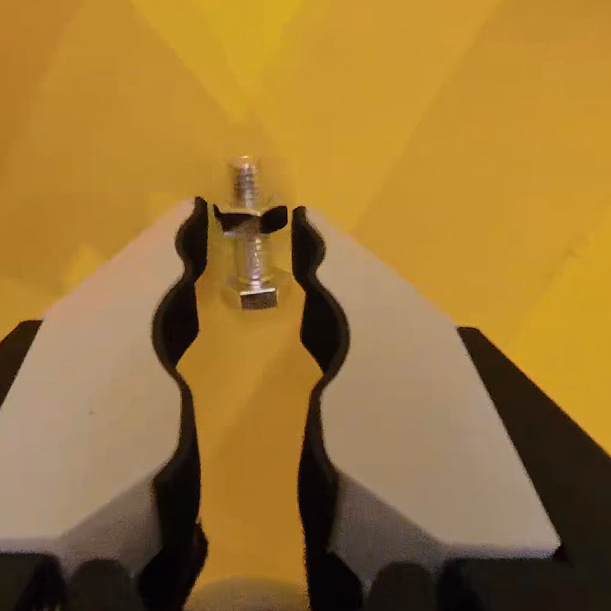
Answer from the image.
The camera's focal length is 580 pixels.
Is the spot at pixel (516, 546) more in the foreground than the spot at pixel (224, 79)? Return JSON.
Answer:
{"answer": true}
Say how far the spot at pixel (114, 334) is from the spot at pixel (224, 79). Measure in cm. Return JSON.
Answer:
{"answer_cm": 7.9}
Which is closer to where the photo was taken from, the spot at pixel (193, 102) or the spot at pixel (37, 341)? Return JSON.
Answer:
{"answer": "spot at pixel (37, 341)"}
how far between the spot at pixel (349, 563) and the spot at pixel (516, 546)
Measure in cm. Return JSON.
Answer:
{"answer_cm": 2.2}
